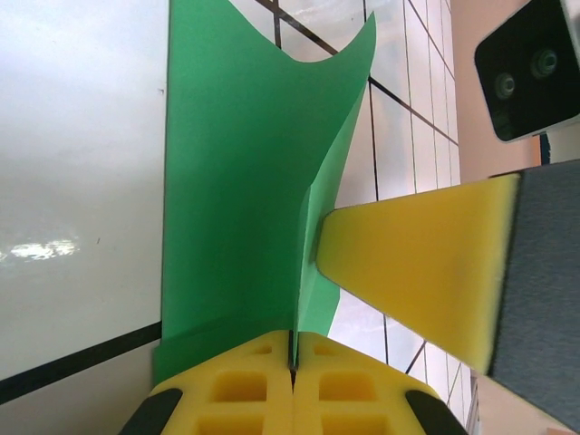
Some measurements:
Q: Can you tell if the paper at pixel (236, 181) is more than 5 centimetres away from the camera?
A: yes
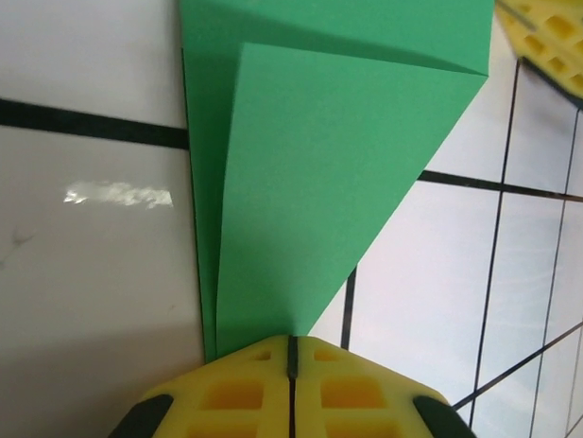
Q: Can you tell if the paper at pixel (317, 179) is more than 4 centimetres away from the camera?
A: yes
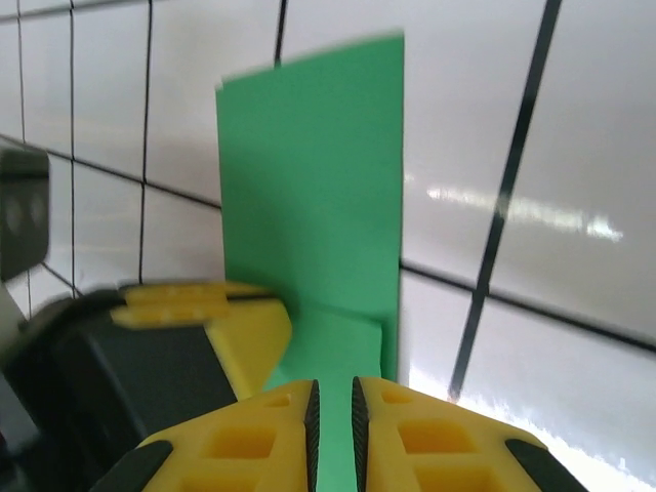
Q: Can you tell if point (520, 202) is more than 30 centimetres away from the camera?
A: no
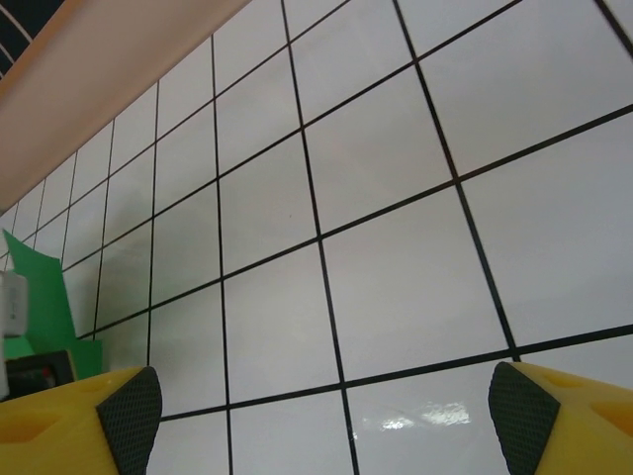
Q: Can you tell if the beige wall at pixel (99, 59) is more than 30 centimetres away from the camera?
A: yes
